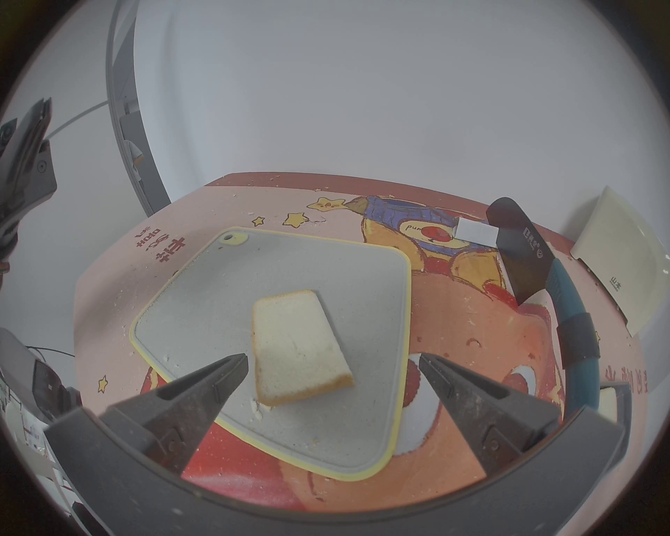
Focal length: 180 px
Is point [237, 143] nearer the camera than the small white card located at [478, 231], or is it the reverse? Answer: The small white card located at [478, 231].
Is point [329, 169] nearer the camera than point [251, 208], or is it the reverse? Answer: Point [251, 208].
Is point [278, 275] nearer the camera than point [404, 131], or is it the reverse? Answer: Point [278, 275].
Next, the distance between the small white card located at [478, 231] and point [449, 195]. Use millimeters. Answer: 170 mm.
